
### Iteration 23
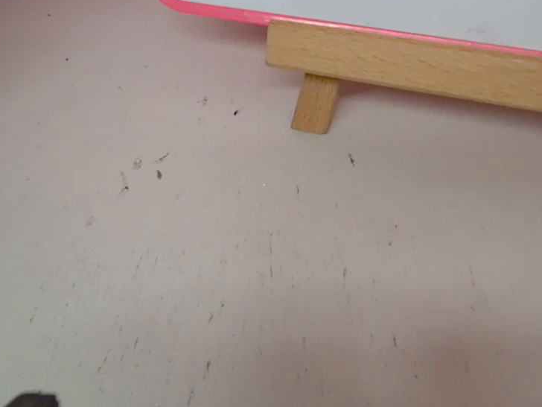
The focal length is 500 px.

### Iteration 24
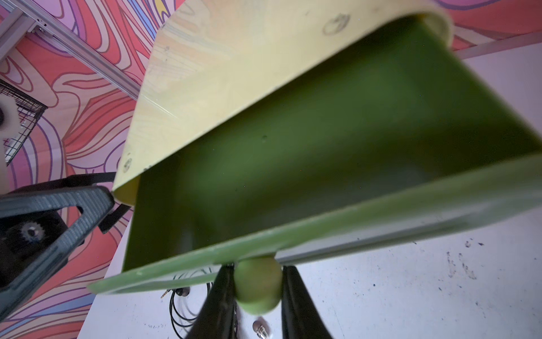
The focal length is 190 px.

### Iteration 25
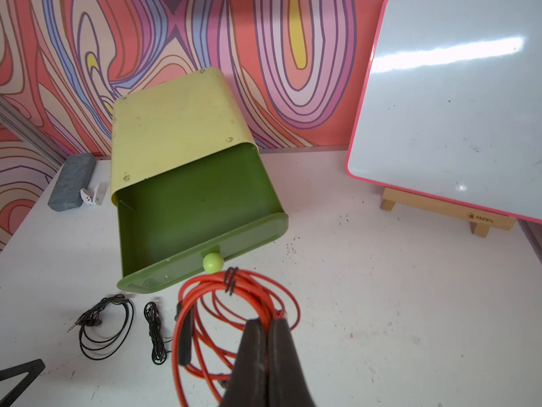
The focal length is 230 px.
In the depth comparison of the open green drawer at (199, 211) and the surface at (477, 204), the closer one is the open green drawer at (199, 211).
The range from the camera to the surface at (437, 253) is 40.8 cm.
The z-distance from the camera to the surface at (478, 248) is 40.2 cm.
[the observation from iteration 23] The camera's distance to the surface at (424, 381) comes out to 18.3 cm.
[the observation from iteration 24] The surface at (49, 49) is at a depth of 46.1 cm.
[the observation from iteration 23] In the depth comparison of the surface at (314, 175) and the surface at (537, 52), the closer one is the surface at (537, 52).
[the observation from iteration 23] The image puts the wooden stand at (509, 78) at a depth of 19.9 cm.
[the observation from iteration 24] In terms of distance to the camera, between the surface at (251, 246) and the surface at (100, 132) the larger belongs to the surface at (100, 132).
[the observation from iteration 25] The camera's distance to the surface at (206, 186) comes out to 34.1 cm.
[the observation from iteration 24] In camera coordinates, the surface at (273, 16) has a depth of 10.5 cm.
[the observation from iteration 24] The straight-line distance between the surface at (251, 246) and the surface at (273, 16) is 11.2 cm.
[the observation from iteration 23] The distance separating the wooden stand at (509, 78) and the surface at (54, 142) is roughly 23.0 cm.
